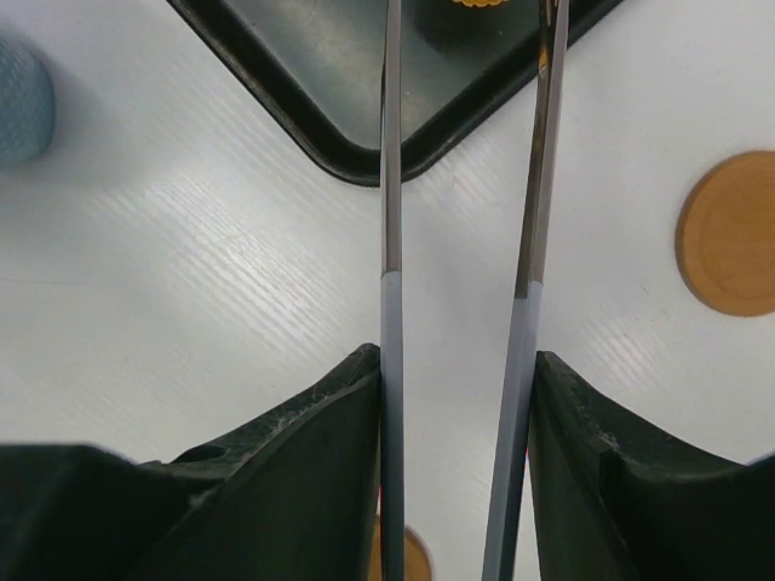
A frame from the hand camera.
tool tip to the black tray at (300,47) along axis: 153 mm
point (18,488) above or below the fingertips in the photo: below
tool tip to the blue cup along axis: 90 mm
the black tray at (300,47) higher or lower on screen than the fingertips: higher
